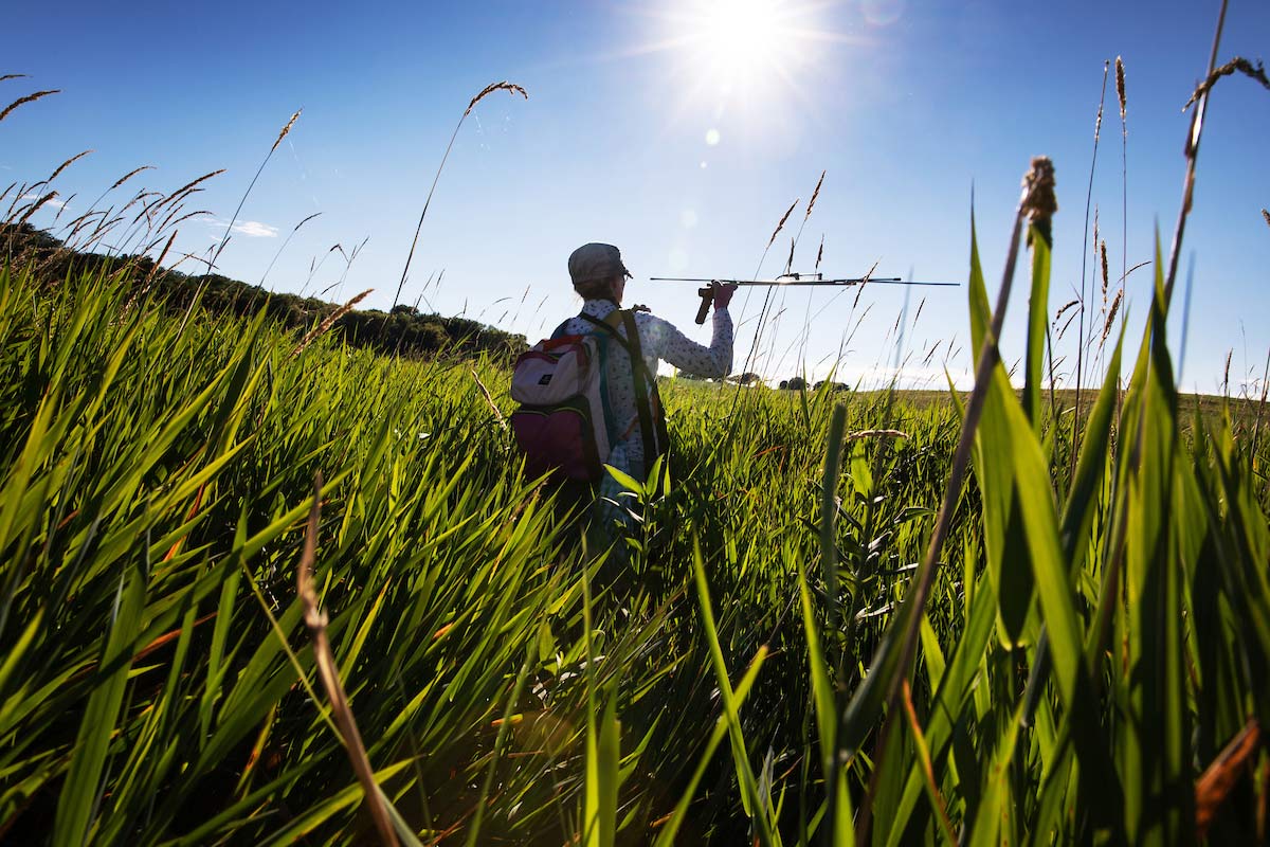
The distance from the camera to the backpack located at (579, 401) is 8.7 feet.
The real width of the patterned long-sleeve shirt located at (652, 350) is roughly 1.9 feet.
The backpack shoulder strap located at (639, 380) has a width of 0.3 feet.
